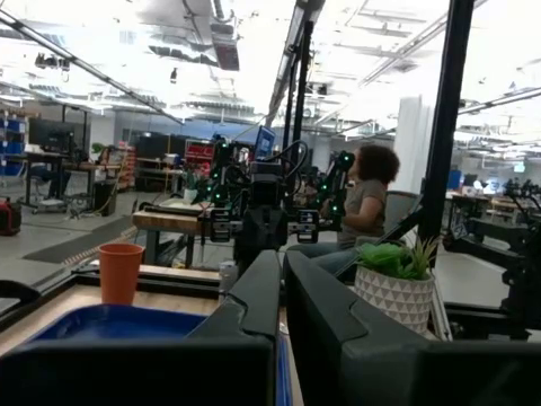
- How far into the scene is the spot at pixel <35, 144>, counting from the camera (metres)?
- Roughly 5.03 m from the viewpoint.
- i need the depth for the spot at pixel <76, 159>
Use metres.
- Maybe 5.24 m.
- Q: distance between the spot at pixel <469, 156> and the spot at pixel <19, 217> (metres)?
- Around 5.66 m, point to point.
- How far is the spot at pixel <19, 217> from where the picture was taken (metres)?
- I'd say 3.99 m.
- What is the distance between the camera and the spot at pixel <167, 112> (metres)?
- It's about 5.36 m away.
